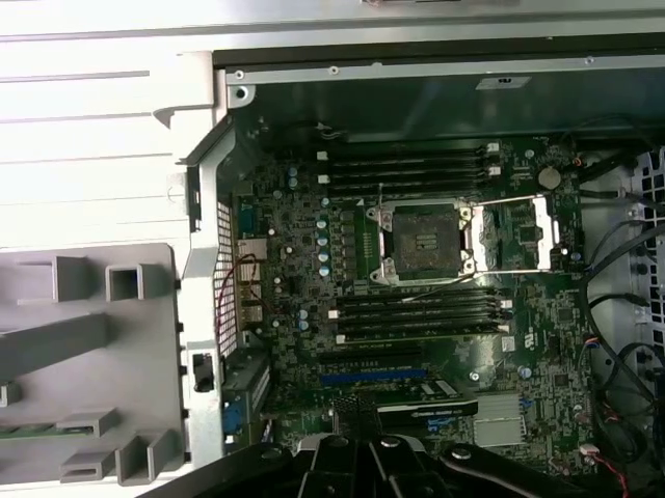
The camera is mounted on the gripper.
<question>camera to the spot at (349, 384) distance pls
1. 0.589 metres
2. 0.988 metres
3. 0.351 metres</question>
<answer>3. 0.351 metres</answer>
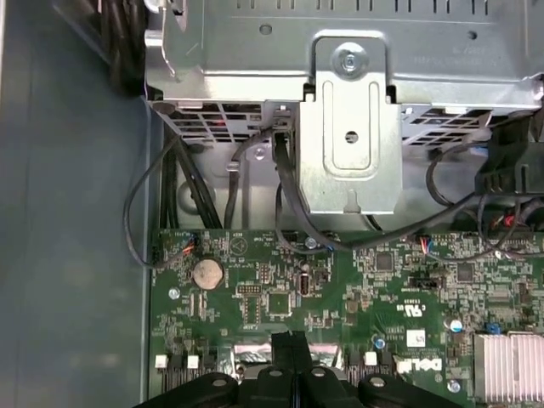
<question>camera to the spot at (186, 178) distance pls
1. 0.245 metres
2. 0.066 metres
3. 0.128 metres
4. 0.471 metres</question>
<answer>1. 0.245 metres</answer>
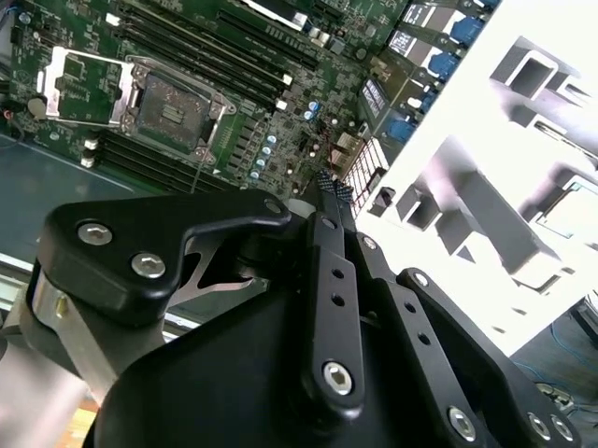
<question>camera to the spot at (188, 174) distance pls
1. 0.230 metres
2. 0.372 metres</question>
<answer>2. 0.372 metres</answer>
